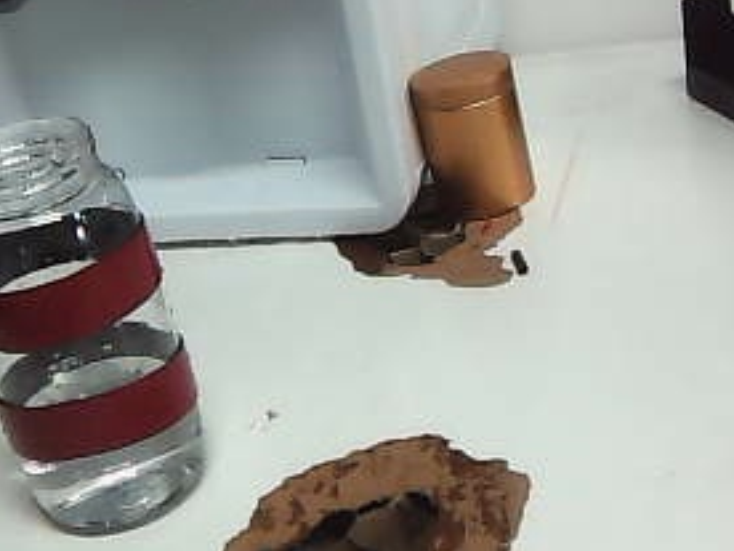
<question>Measured side to side, is the copper cylinder larger than 2.4 cm?</question>
<answer>Yes</answer>
<question>So how long's the copper cylinder? Round it.</question>
<answer>7 cm</answer>
<question>Which is more close to camera, the copper cylinder or the bottle?</question>
<answer>The bottle</answer>
